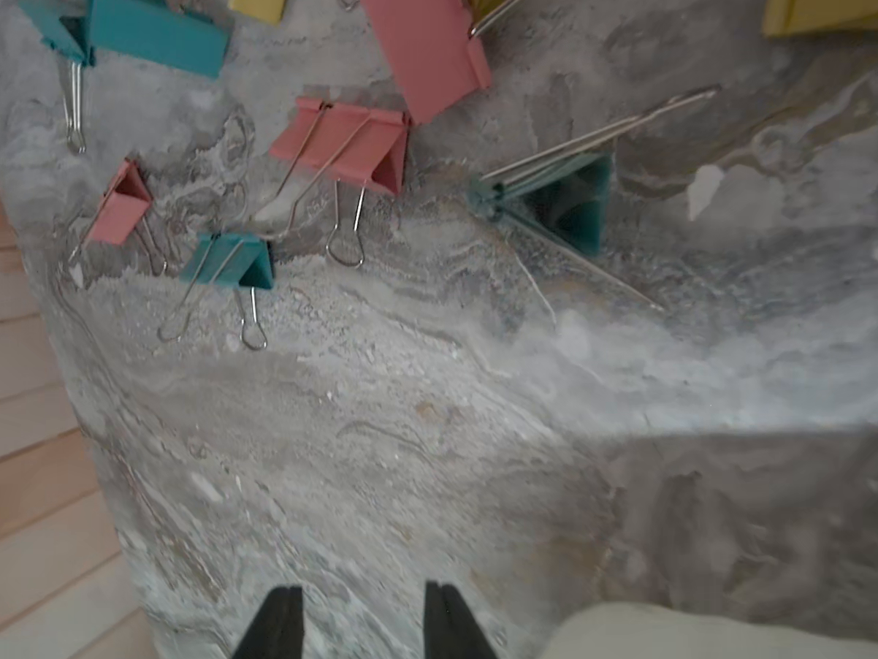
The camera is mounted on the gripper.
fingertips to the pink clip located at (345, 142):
5.4 inches
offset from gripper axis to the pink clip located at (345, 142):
left by 0.4 inches and up by 2.6 inches
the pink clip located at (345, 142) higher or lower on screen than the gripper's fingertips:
higher
